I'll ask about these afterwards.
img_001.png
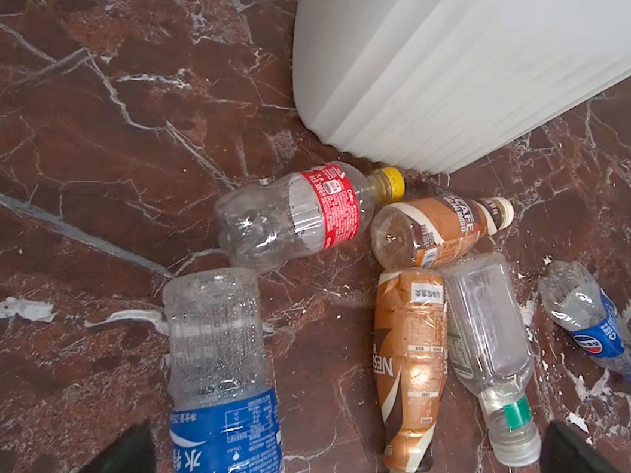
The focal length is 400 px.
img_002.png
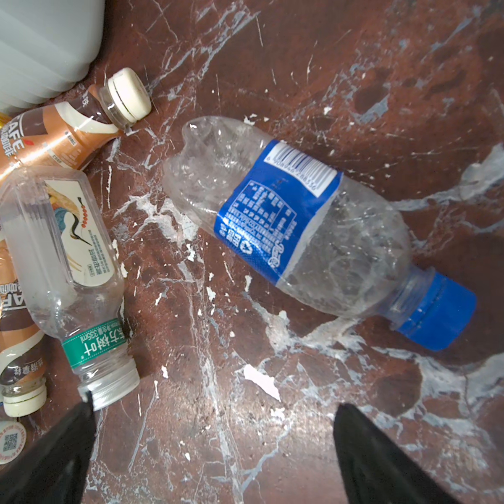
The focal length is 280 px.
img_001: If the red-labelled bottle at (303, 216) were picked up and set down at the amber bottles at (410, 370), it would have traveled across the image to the right.
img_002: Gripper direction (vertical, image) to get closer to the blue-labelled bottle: up.
